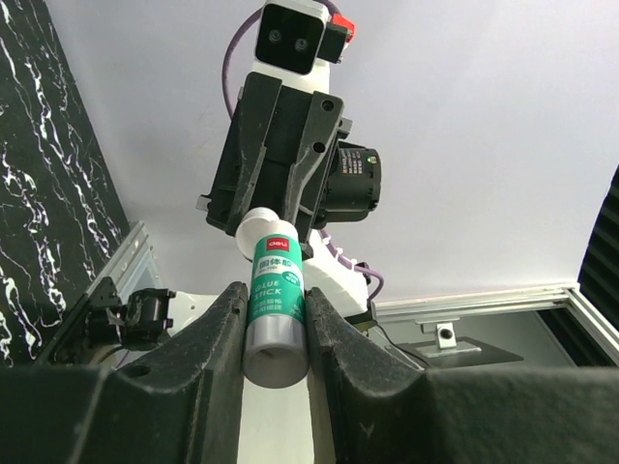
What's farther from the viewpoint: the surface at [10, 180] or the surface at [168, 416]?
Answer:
the surface at [10, 180]
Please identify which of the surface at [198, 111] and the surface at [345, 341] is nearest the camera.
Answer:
the surface at [345, 341]
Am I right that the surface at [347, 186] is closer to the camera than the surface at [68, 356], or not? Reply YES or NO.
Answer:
YES
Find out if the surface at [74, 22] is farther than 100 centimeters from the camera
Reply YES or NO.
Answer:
NO
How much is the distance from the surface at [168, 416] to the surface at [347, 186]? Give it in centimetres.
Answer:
around 32.4 centimeters
